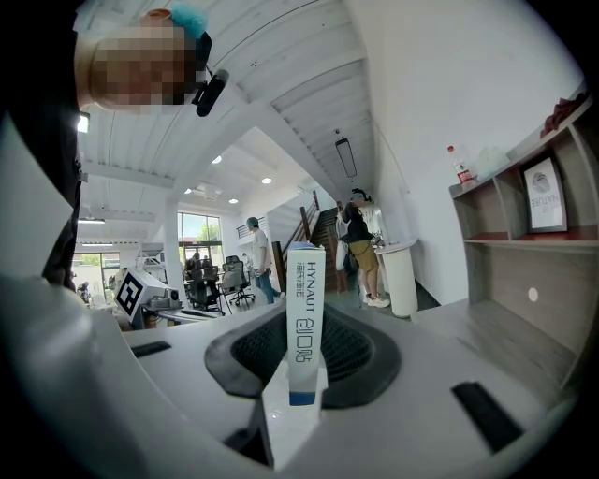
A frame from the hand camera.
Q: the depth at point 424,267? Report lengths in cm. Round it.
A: approx. 142 centimeters
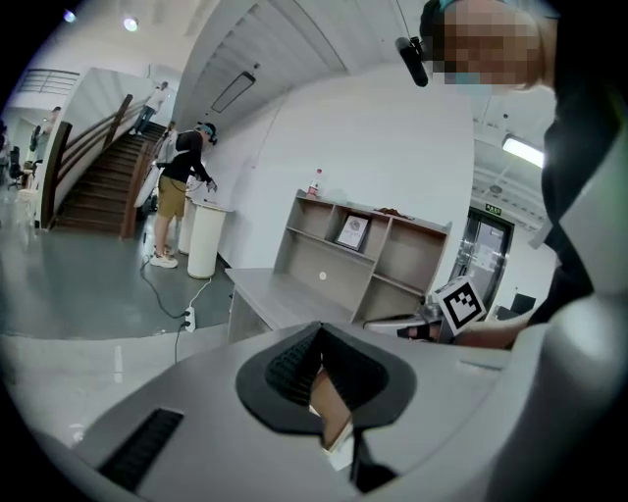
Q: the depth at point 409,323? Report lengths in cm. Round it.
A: approx. 20 centimeters
